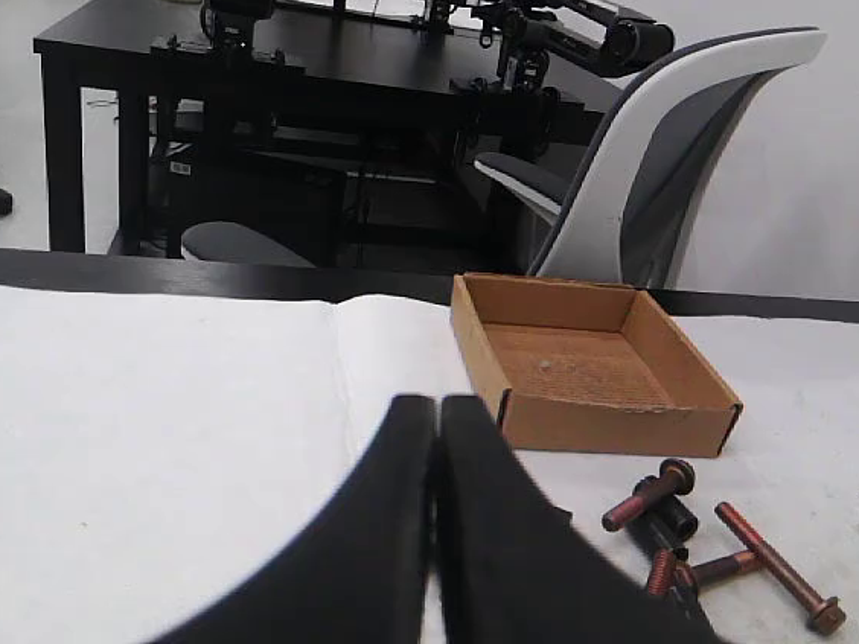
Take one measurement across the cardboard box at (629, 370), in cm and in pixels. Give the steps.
True size ≈ 16.4 cm
Endpoints: (464, 358), (720, 377)
Size in the image = √((720 − 464)² + (377 − 358)²) = 257 px
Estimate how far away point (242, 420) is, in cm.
43.0
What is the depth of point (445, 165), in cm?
269.9
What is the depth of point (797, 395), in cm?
56.9
